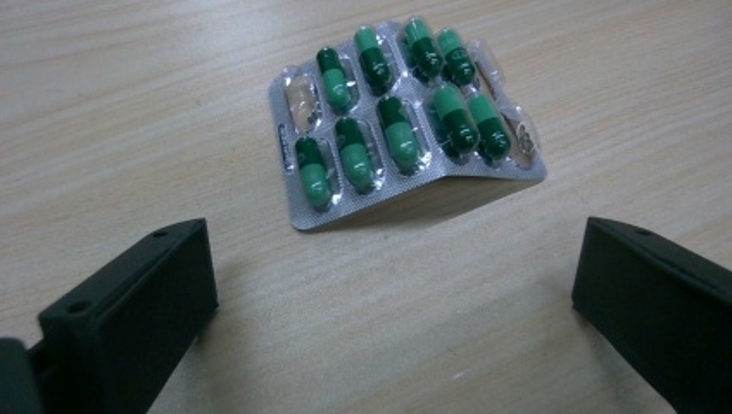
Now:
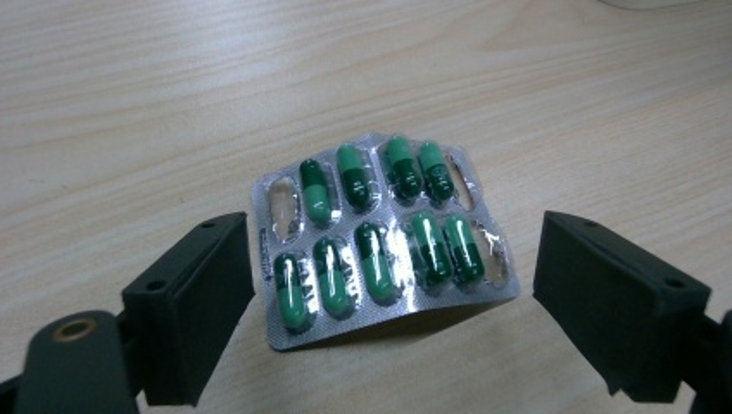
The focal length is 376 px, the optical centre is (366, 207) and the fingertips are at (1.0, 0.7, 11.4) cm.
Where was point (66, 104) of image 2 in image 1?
[78, 22]
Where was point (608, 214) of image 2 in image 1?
[635, 104]
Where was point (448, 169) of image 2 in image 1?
[468, 55]
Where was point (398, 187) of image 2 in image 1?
[419, 68]
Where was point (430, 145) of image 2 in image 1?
[449, 32]
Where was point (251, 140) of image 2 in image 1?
[265, 47]
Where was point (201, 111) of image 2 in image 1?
[213, 24]
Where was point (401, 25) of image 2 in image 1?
out of view
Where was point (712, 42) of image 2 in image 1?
out of view
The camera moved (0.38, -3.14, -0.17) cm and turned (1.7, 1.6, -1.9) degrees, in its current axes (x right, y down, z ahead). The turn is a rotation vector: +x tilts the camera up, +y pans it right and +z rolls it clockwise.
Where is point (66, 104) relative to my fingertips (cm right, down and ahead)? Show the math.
In image 1: (78, 22)
Lens distortion: small
With the camera's turn undone = (78, 22) rotated by (-1.7, -1.6, 1.9) degrees = (72, 22)
Shift in y = 22 - 104 = -82 px
Pixels from centre = 22 - 207 = -185 px
Depth = (focal length * move down - pixels from centre * move ahead) / shift = (376 * (-3.14) - (-185) * (-0.17)) / (-82) = (-1180.64 - 31.45) / (-82) = -1212.09 / (-82) = 14.8 cm
Right of the camera = (x - centre x) * depth / focal length = (66 - 366) * 14.8 / 376 = -11.8 cm
Down from the camera = (y - centre y) * depth / focal length = (104 - 207) * 14.8 / 376 = -4.1 cm
Offset = (right, down, depth) - fingertips = (-11.8, -4.1, 14.8) - (1.0, 0.7, 11.4) = (-12.8, -4.8, 3.4) cm
Between the fingers? no
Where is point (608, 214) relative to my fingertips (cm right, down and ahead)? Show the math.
In image 1: (635, 104)
Lens distortion: small
With the camera's turn undone = (635, 104) rotated by (-1.7, -1.6, 1.9) degrees = (621, 126)
Shift in y = 126 - 214 = -88 px
Pixels from centre = 126 - 207 = -81 px
Depth = (focal length * move down - pixels from centre * move ahead) / shift = (376 * (-3.14) - (-81) * (-0.17)) / (-88) = (-1180.64 - 13.77) / (-88) = -1194.41 / (-88) = 13.6 cm
Right of the camera = (x - centre x) * depth / focal length = (608 - 366) * 13.6 / 376 = 8.8 cm
Down from the camera = (y - centre y) * depth / focal length = (214 - 207) * 13.6 / 376 = 0.3 cm
Offset = (right, down, depth) - fingertips = (8.8, 0.3, 13.6) - (1.0, 0.7, 11.4) = (7.8, -0.4, 2.2) cm
Between the fingers? no
